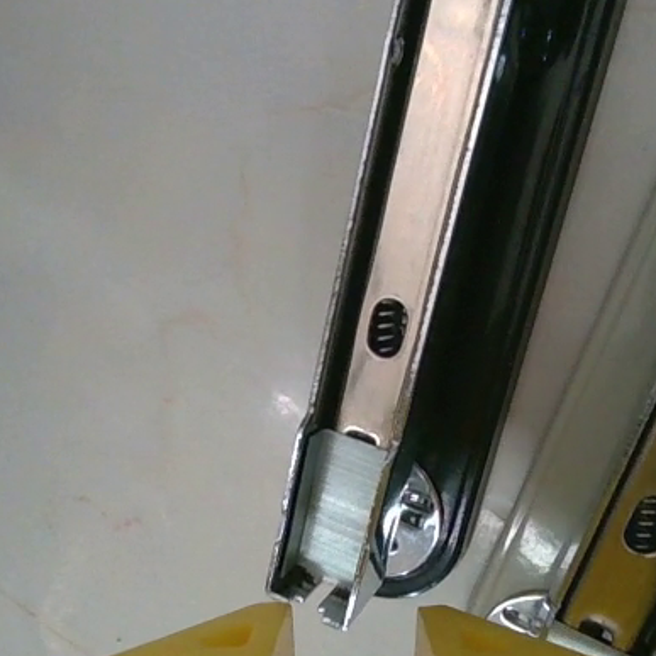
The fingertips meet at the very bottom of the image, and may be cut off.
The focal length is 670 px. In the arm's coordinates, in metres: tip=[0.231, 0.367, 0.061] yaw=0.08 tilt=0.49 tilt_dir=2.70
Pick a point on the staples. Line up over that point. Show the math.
Staples: pixel (329, 499)
Spot straight below the gripper: (441, 528)
Offset right in the picture ≈ -0.011 m
Offset up in the picture ≈ 0.014 m
Picture right, in the arm's axes = (cos(yaw), sin(yaw)) = (cos(0.08), sin(0.08)) = (0.997, 0.080)
Picture up, in the arm's axes = (-sin(yaw), cos(yaw)) = (-0.080, 0.997)
Move = offset right × picture right + offset up × picture up = -0.011 × (0.997, 0.080) + 0.014 × (-0.080, 0.997) = (-0.012, 0.013) m
Goal = tip + move = (0.231, 0.367) + (-0.012, 0.013) = (0.219, 0.380) m
Distance to move = √((-0.012)² + 0.013²) = 0.018 m
Lined up to begin with (within 0.02 m)? 0.018 < 0.02, so yes
